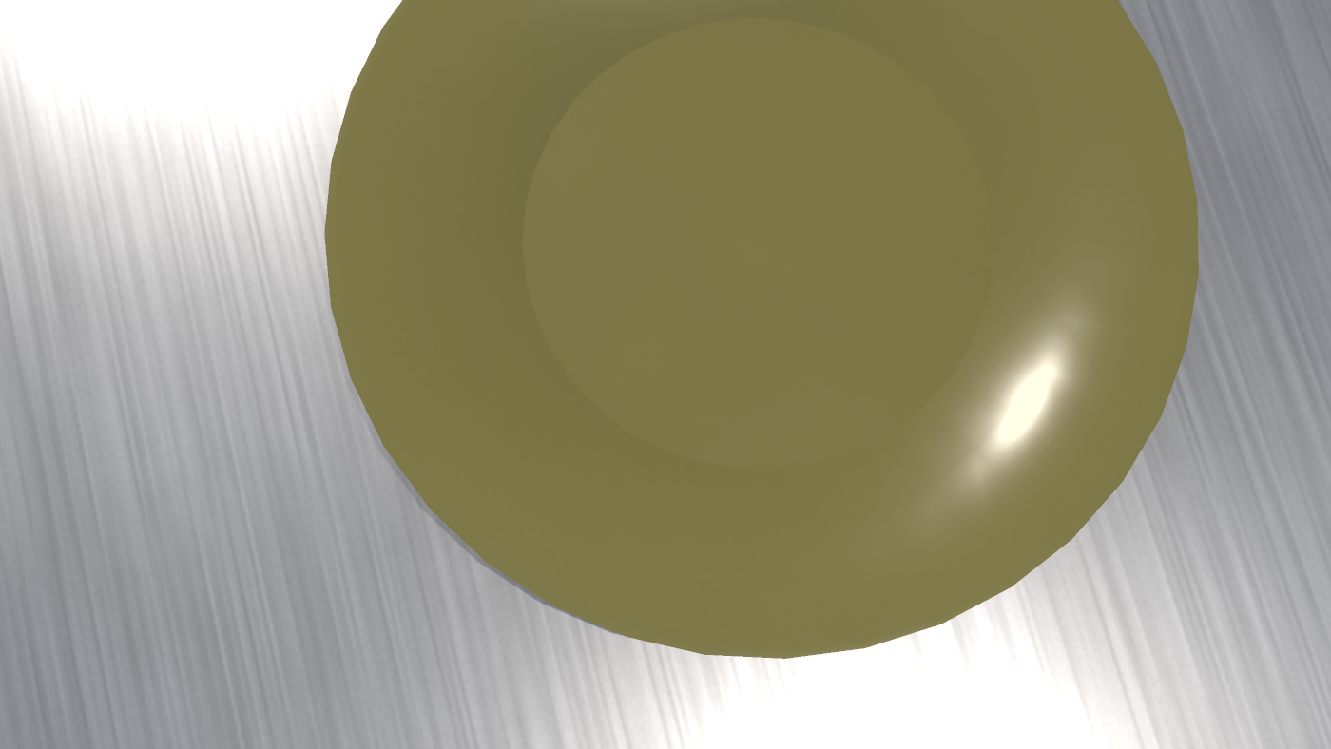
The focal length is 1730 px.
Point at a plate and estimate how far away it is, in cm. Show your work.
Pixel: (762, 297)
Edges: (337, 329), (1188, 329)
Span in the image = 1188 − 337 = 851 px
Actual span ≈ 14.6 cm
Distance from the camera = focal length × actual span ÷ span in the image = 1730 × 14.6 ÷ 851 = 29.7 cm
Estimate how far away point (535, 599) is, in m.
0.303
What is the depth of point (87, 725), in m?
0.298
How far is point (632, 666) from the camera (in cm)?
30.0
